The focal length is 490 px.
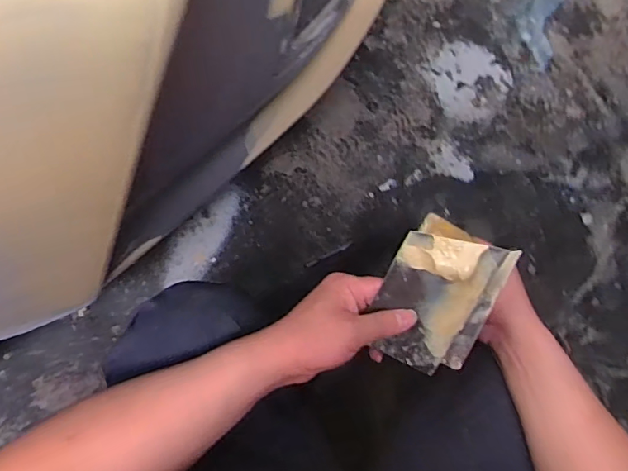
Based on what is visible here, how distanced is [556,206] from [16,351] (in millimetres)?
894

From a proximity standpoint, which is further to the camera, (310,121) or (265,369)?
(310,121)

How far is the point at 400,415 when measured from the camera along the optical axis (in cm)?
54.0

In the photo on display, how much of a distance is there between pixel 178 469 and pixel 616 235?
31.31 inches

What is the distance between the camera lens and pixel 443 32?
2.828ft

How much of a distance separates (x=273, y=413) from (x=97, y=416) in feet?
0.522

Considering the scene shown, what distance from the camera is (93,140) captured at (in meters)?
0.255

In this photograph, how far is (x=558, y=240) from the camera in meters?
0.827

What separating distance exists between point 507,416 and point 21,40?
48.7cm

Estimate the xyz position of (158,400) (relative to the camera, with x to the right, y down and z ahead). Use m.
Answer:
(-0.112, 0.118, 0.354)

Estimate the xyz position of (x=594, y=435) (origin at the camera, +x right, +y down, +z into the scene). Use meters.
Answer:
(0.246, 0.175, 0.434)

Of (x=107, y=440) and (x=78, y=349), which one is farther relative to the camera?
(x=78, y=349)

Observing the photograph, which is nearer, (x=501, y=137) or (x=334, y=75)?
(x=334, y=75)

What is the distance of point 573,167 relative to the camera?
83.7 cm

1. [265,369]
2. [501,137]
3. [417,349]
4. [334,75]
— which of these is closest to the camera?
[265,369]

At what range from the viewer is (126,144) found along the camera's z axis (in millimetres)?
272

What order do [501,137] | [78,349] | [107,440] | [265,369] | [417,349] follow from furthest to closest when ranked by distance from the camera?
1. [501,137]
2. [78,349]
3. [417,349]
4. [265,369]
5. [107,440]

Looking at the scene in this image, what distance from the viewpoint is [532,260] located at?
809 mm

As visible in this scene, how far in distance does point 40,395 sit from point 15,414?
1.71 inches

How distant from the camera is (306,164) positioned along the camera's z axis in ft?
2.676

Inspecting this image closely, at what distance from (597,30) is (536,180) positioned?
1.003ft

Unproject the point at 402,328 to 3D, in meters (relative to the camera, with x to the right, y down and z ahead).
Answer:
(0.072, 0.075, 0.400)

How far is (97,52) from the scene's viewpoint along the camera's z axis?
209 millimetres
